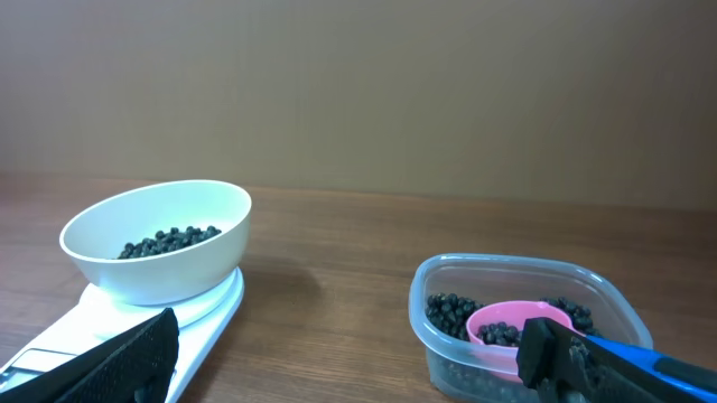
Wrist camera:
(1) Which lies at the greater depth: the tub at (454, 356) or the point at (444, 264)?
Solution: The point at (444, 264) is further away.
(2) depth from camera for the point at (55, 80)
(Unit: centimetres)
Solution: 66.1 centimetres from the camera.
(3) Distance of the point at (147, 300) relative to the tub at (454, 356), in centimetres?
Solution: Looks like 25.5 centimetres.
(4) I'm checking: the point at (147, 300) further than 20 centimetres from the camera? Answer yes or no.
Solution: Yes
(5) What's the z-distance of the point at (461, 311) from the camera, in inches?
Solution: About 12.3 inches.
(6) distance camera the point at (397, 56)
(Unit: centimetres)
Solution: Roughly 54.7 centimetres.
